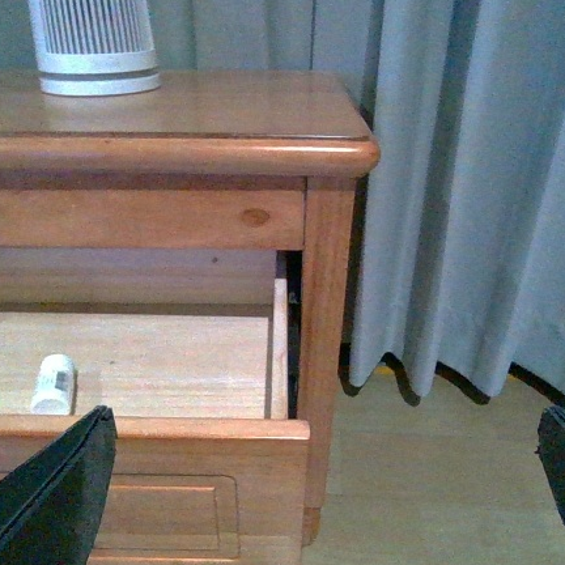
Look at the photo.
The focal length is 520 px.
sideways move to the drawer at (171,335) (m) ... left: 0.118
forward reach from fingertips to the drawer at (171,335) (m) ... 0.359
